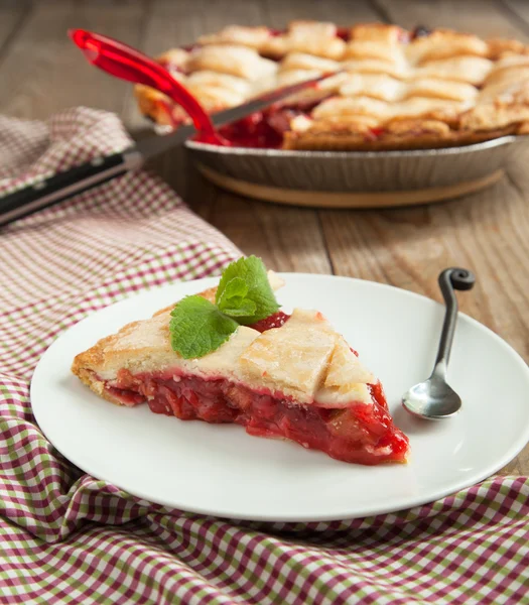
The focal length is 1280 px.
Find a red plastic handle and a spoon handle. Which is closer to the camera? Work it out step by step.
Red plastic handle: pixel (142, 74), depth ~ 67.5 cm
Spoon handle: pixel (451, 312), depth ~ 50.0 cm
Compare the depths: 50.0 < 67.5
Answer: spoon handle
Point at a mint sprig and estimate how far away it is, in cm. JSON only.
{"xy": [226, 312], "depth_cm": 47.0}
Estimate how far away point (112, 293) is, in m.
0.555
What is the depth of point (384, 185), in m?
0.646
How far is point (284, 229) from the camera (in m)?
0.658
